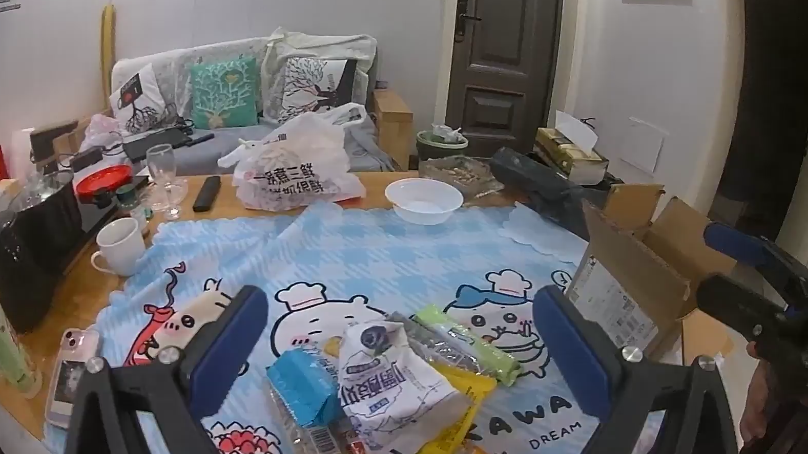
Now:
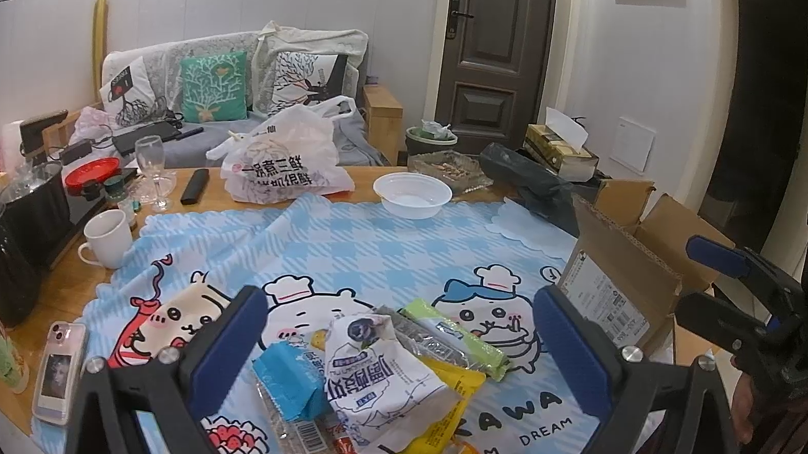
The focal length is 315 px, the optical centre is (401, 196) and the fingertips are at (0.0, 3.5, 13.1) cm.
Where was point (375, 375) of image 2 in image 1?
[388, 381]
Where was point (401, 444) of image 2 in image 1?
[413, 448]
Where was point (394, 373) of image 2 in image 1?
[406, 380]
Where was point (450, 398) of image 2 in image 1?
[461, 404]
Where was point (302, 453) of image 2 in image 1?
out of view
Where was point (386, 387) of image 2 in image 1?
[399, 393]
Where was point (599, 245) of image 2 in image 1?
[608, 250]
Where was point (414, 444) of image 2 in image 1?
[425, 448]
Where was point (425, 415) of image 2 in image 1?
[436, 420]
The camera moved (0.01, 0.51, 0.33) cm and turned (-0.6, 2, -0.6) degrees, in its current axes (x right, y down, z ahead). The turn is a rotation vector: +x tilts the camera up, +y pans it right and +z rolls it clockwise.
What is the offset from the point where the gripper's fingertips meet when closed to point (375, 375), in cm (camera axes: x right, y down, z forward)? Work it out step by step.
In image 1: (388, 381)
Lens distortion: too large to triangulate
Depth by eye ≈ 21.1 cm
Right of the camera ≈ -2.0 cm
Down from the camera ≈ 13.6 cm
From the fingertips = (right, down, depth) - fingertips = (-2.0, 13.6, 21.1) - (0.0, 3.5, 13.1) = (-2.0, 10.1, 8.0) cm
Between the fingers? no
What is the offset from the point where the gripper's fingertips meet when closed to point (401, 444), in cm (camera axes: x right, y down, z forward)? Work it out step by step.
In image 1: (413, 448)
Lens distortion: too large to triangulate
Depth by eye ≈ 17.9 cm
Right of the camera ≈ 0.0 cm
Down from the camera ≈ 18.3 cm
From the fingertips = (right, down, depth) - fingertips = (0.0, 18.3, 17.9) - (0.0, 3.5, 13.1) = (0.0, 14.8, 4.8) cm
Between the fingers? no
